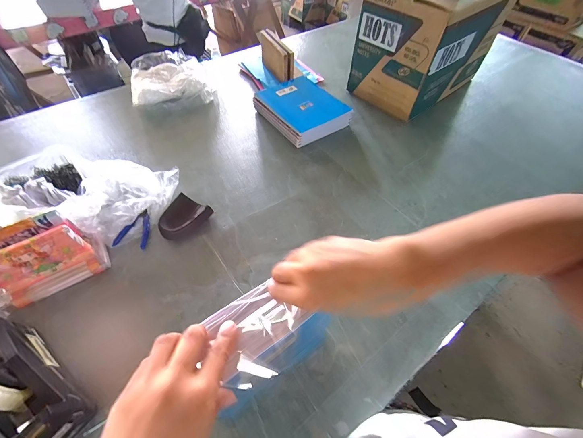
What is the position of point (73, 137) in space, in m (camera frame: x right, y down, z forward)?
(-0.680, -0.254, 0.843)

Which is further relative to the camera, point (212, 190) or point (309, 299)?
point (212, 190)

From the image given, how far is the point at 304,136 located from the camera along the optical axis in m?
0.773

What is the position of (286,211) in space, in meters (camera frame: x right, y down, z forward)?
(-0.012, -0.019, 0.666)

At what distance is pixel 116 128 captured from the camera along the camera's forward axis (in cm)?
85.6

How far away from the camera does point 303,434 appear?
16.56 inches

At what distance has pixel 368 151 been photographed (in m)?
0.804

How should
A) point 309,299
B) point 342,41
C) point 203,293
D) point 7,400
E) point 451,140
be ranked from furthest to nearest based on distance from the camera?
point 342,41
point 451,140
point 203,293
point 7,400
point 309,299

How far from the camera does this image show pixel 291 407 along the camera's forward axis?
43.6cm

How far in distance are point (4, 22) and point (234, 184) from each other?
1928 millimetres

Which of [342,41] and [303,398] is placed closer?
[303,398]

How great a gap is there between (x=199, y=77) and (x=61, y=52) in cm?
182.6

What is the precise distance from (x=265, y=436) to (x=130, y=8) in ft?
7.091

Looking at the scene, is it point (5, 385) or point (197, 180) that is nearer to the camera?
point (5, 385)

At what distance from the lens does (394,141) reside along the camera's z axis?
82.6 centimetres

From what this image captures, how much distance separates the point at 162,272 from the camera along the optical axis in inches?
21.95

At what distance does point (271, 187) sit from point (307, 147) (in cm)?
18.8

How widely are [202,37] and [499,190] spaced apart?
174.4 centimetres

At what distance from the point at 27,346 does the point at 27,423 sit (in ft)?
0.389

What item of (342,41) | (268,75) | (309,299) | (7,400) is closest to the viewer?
(309,299)

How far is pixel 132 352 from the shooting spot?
468 mm

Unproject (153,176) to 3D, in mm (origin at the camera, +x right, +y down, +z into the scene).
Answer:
(-354, -110, 692)

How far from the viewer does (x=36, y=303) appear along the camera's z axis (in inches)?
20.85
